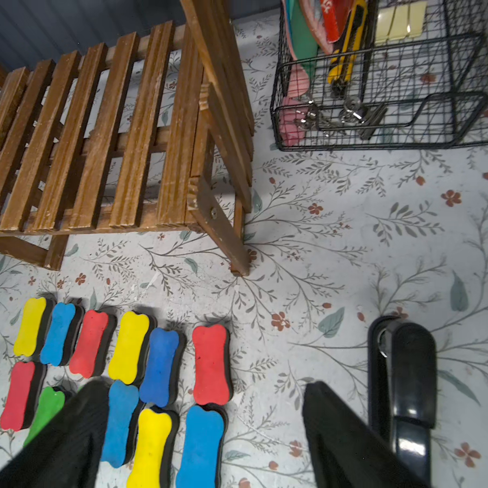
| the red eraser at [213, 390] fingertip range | 20.0 centimetres |
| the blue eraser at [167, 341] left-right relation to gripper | left |
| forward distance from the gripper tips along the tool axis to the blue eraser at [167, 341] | 16.4 centimetres |
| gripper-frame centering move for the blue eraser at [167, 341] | left 4.7 centimetres and down 14.4 centimetres |
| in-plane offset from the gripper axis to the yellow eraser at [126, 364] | left 9.5 centimetres and down 17.4 centimetres |
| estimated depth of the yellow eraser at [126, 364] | 31.5 centimetres |
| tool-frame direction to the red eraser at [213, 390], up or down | down |
